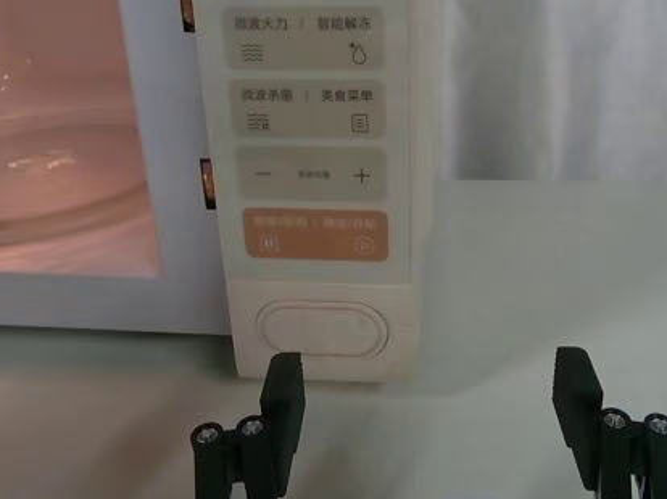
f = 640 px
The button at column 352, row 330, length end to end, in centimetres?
About 5.6 cm
